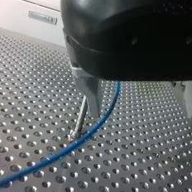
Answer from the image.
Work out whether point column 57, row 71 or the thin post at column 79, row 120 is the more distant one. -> Point column 57, row 71
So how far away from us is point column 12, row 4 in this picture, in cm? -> Around 109.3 cm
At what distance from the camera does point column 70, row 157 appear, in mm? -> Around 259 mm
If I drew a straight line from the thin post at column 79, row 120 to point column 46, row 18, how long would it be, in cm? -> Around 90.1 cm
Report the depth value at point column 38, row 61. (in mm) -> Around 505 mm
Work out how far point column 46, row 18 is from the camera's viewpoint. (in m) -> Around 1.098 m
